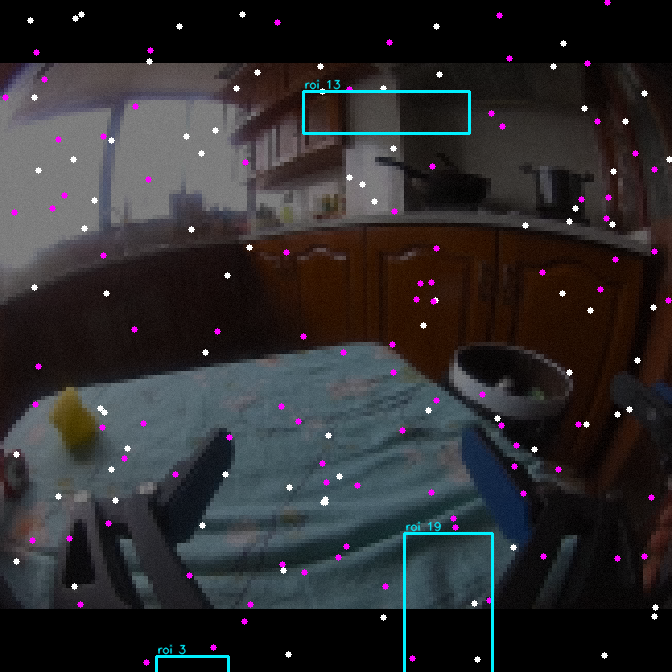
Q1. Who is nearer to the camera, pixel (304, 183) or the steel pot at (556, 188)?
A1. the steel pot at (556, 188)

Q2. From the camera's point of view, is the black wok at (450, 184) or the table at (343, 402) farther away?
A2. the black wok

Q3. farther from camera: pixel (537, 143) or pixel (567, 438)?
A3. pixel (537, 143)

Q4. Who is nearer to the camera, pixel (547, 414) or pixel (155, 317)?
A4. pixel (547, 414)

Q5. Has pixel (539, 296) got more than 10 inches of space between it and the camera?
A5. yes

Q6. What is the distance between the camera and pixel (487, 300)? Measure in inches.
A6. 25.7 inches

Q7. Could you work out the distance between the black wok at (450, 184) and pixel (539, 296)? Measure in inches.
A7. 19.5 inches

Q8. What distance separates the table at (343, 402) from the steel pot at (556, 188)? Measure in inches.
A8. 34.3 inches

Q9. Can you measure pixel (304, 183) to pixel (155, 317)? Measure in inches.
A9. 49.9 inches

